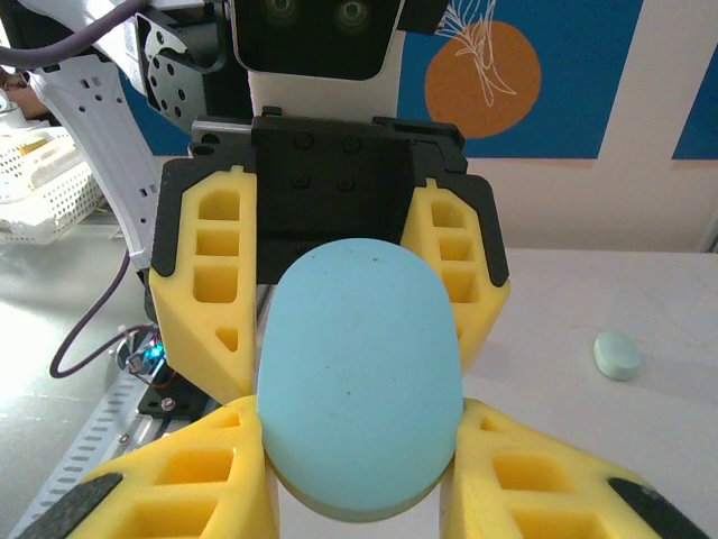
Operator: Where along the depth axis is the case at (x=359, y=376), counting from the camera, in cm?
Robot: 8.2
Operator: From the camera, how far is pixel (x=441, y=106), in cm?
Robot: 64.7
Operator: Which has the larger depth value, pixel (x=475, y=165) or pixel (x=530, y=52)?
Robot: pixel (x=475, y=165)
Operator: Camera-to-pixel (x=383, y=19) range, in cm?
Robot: 11.4
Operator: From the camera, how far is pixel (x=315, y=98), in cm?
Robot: 15.4
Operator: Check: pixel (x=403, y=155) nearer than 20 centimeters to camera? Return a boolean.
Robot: true
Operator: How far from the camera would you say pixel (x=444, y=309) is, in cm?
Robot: 9.3
